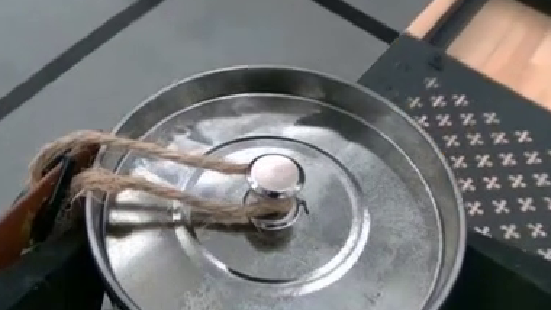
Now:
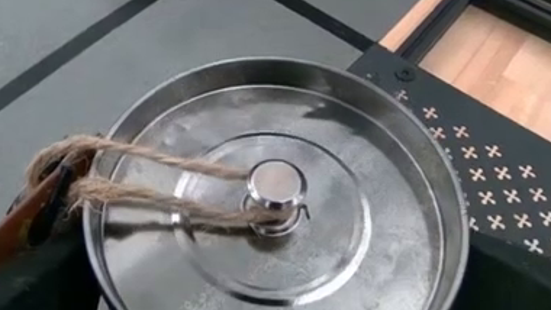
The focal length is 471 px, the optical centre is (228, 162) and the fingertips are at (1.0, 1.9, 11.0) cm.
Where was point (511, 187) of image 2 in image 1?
[541, 171]
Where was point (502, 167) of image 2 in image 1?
[532, 151]
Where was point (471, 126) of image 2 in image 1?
[501, 113]
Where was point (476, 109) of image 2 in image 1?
[505, 96]
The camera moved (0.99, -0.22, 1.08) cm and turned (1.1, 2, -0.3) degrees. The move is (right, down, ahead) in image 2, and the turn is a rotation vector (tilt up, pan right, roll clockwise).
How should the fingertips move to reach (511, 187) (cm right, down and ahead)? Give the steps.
In image 1: (541, 171)
Lens distortion: small
With the camera's turn undone = (541, 171) rotated by (-1.1, -2, 0.3) degrees = (518, 181)
Disparity in x = 518 - 511 = 7 px, too small to triangulate
Estimated depth ≈ 20.1 cm
Right of the camera = (x - centre x) * depth / focal length = (511 - 228) * 20.1 / 471 = 12.1 cm
Down from the camera = (y - centre y) * depth / focal length = (187 - 162) * 20.1 / 471 = 1.1 cm
From the fingertips = (right, down, depth) - fingertips = (12.1, 1.1, 20.1) - (1.0, 1.9, 11.0) = (11.1, -0.8, 9.1) cm
Between the fingers? no
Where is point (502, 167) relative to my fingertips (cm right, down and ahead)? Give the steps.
In image 1: (532, 151)
Lens distortion: small
With the camera's turn undone = (532, 151) rotated by (-1.1, -2, 0.3) degrees = (509, 162)
Disparity in x = 509 - 502 = 7 px, too small to triangulate
Estimated depth ≈ 20.7 cm
Right of the camera ≈ 12.2 cm
Down from the camera ≈ 0.2 cm
From the fingertips = (right, down, depth) - fingertips = (12.2, 0.2, 20.7) - (1.0, 1.9, 11.0) = (11.2, -1.7, 9.7) cm
Between the fingers? no
